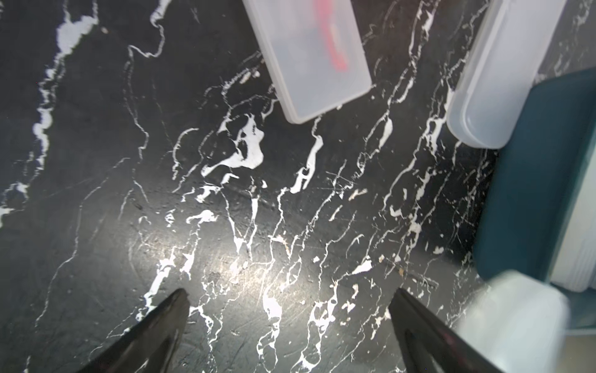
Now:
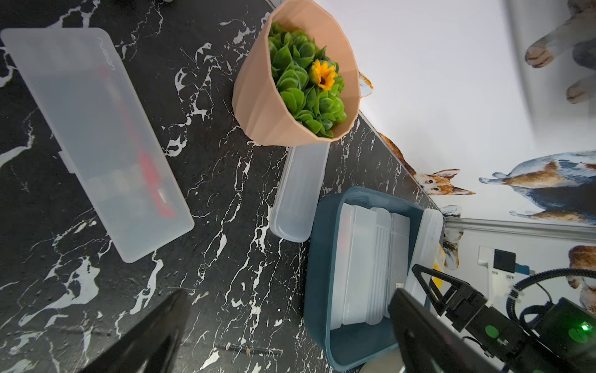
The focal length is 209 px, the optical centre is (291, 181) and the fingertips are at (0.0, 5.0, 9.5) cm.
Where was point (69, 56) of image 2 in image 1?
out of view
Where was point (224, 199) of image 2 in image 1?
[394, 67]
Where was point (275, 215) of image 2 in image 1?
[465, 102]
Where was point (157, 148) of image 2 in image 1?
out of view
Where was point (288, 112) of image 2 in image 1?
out of view
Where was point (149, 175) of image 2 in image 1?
[321, 7]
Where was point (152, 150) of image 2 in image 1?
out of view
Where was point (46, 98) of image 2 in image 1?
out of view
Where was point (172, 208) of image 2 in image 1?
[346, 58]
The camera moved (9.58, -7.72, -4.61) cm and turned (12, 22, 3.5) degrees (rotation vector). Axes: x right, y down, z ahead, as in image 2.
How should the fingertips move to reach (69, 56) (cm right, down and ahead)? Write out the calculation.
Same point in image 1: out of view, so can't triangulate
Estimated depth ≈ 17.7 cm
Right of the camera ≈ -18.9 cm
Down from the camera ≈ -10.0 cm
Offset = (right, down, depth) − fingertips = (-18.9, -10.0, 17.7) − (0.0, 5.0, 9.5) = (-18.9, -15.0, 8.2) cm
Would the fingertips close on that exact spot? no
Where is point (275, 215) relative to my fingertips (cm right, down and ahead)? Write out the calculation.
Same point in image 1: (465, 102)
Lens distortion: small
Corrected for the turn = (465, 102) rotated by (-12, -22, -3.5) degrees = (350, 153)
Shift in x = 350 − 275 = 75 px
Pixels from centre = 350 − 291 = 59 px
Depth = (focal length × move right − pixels from centre × move ahead) ÷ shift = (209 × 9.58 − 59 × (-4.61)) ÷ 75 = (2002.22 − (-271.99)) ÷ 75 = 2274.21 ÷ 75 = 30.3 cm
Right of the camera ≈ -2.3 cm
Down from the camera ≈ 4.6 cm
Offset = (right, down, depth) − fingertips = (-2.3, 4.6, 30.3) − (0.0, 5.0, 9.5) = (-2.3, -0.4, 20.8) cm
Would the fingertips close on that exact spot? no
